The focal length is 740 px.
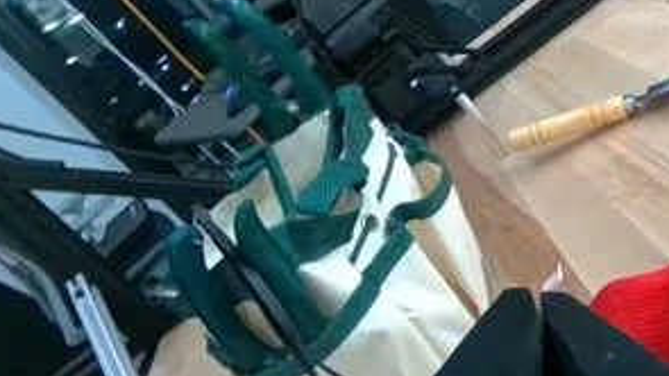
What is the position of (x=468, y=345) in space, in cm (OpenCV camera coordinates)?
(1.5, 1.8, 8.2)

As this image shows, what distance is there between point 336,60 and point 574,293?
15.88 inches

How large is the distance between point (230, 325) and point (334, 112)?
14.5 centimetres

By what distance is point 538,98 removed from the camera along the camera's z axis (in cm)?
63.8

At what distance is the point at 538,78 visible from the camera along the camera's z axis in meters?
0.670

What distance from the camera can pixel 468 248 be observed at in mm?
392

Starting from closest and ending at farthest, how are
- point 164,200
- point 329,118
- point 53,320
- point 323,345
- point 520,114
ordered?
point 323,345
point 329,118
point 520,114
point 164,200
point 53,320

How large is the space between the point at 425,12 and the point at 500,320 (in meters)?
1.270

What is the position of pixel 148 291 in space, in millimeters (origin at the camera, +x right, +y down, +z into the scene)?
(-197, 113, 858)

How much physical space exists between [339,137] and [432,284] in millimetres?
107

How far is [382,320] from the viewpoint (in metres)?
0.326

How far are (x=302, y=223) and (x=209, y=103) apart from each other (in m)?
1.251

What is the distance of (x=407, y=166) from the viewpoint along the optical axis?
39.6 cm

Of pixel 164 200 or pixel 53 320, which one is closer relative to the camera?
pixel 164 200

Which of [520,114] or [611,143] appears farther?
[520,114]

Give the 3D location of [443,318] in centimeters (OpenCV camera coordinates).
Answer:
(5.2, 6.2, 34.4)

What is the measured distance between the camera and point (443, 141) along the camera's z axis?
0.713 metres

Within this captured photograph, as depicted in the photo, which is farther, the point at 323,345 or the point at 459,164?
the point at 459,164

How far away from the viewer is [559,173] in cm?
50.8

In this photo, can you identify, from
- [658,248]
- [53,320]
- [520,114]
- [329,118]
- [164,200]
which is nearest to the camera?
[658,248]

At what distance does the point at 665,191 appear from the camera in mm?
403

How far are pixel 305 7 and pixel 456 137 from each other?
19.3cm

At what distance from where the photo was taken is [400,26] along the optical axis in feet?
2.550
